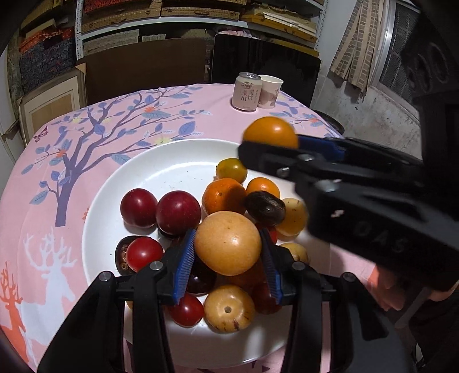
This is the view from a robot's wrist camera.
A curtain is lowered over the photo from its top edge. Which of the paper cup or the fruit at 227,238 gets covered first?
the paper cup
Suppose a haze effect is added that grows stronger toward the bottom of the picture; which of the paper cup or the fruit at 227,238 looks hazier?
the fruit
Would the paper cup need a longer hook than the fruit at 227,238 to pull it in to the camera?
yes
If this scene were split into depth-ordered layers for compositing, would the layer for the paper cup sit above the layer for the fruit at 227,238?
no
